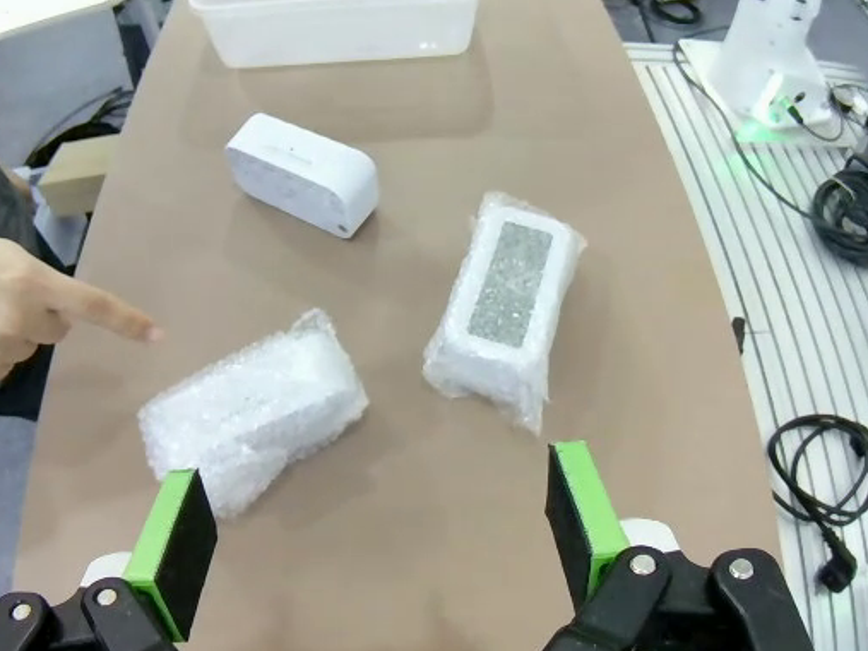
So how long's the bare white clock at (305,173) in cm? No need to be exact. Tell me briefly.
Best guess, 14 cm.
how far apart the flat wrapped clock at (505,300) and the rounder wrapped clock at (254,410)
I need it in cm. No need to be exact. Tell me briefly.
It's about 19 cm.
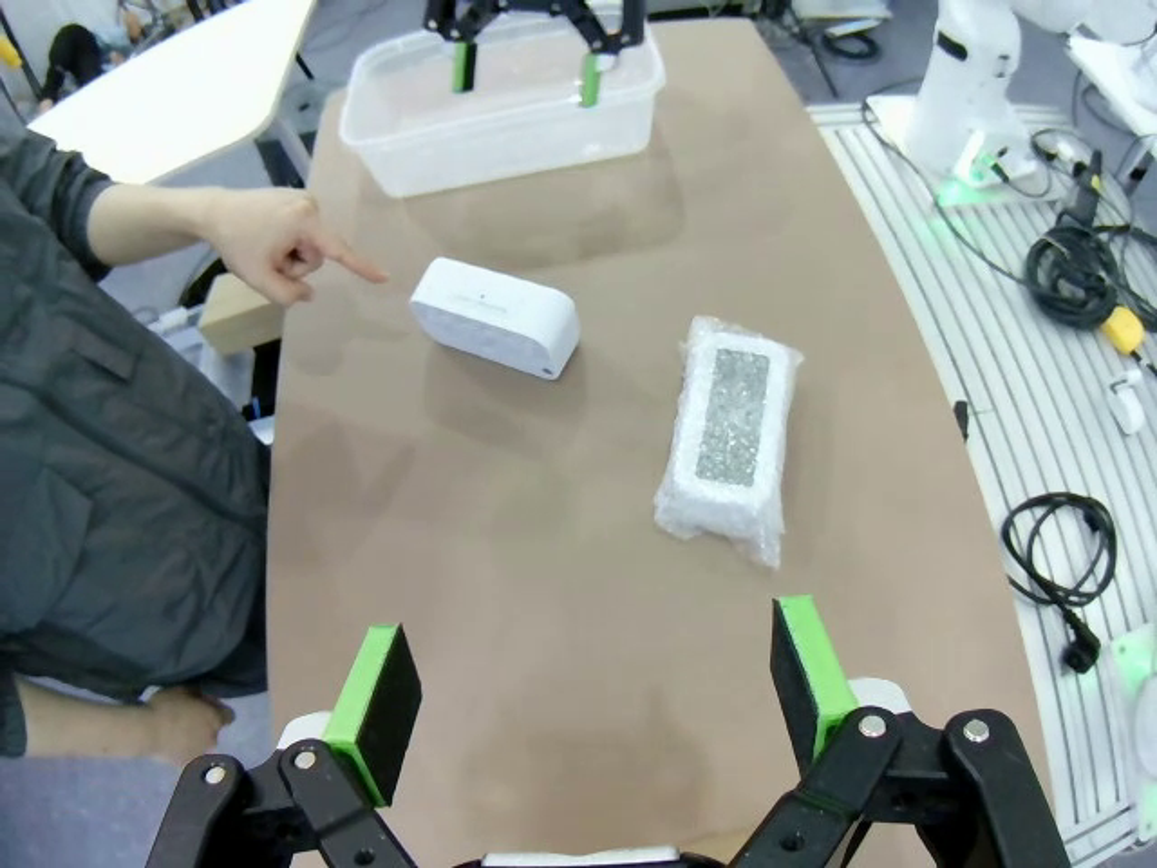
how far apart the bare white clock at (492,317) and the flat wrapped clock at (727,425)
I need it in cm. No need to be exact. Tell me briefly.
It's about 20 cm.
